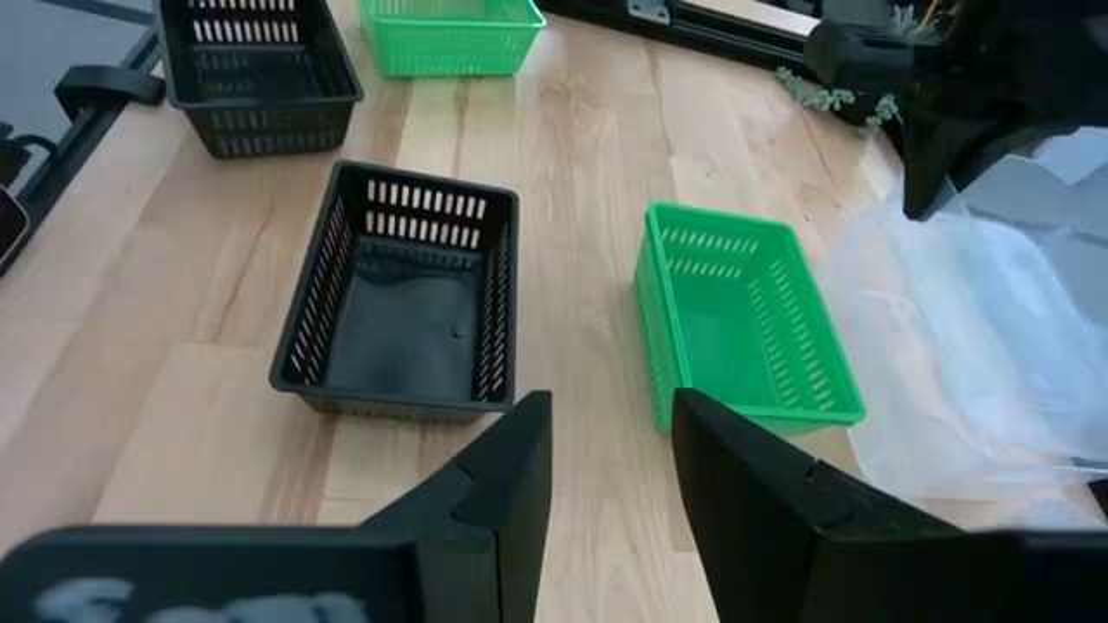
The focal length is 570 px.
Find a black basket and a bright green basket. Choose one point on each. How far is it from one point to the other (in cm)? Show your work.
Black basket: pixel (264, 87), depth ≈ 42.5 cm
Bright green basket: pixel (437, 37), depth ≈ 44.5 cm
Offset across the image ≈ 13.6 cm
Depth offset = 44.5 - 42.5 = 2.0 cm
Straight-line distance = sqrt(offset across the image^2 + depth offset^2) = sqrt(13.6^2 + 2.0^2) = 13.7 cm
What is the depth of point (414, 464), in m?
0.294
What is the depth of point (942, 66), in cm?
27.6
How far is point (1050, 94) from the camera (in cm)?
24.6
